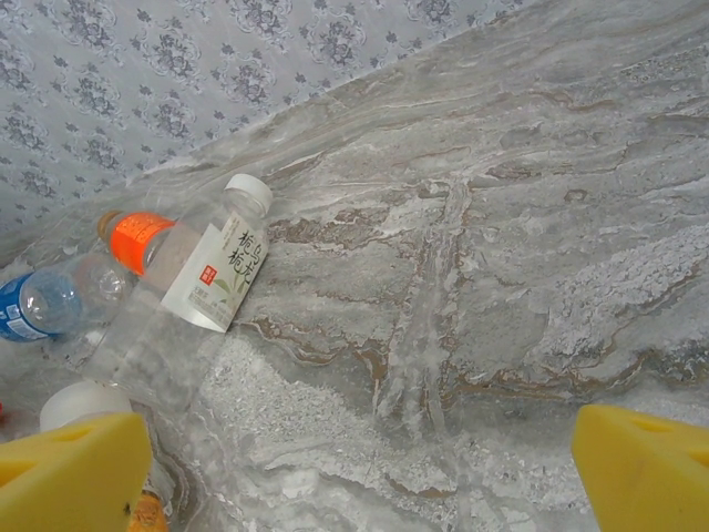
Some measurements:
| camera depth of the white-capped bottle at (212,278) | 32.1 cm |
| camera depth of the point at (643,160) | 29.0 cm |
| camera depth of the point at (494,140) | 35.5 cm |
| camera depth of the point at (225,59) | 49.1 cm |
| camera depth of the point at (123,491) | 8.5 cm |
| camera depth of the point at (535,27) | 41.9 cm |
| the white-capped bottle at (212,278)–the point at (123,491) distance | 24.6 cm |
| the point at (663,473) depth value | 6.7 cm |
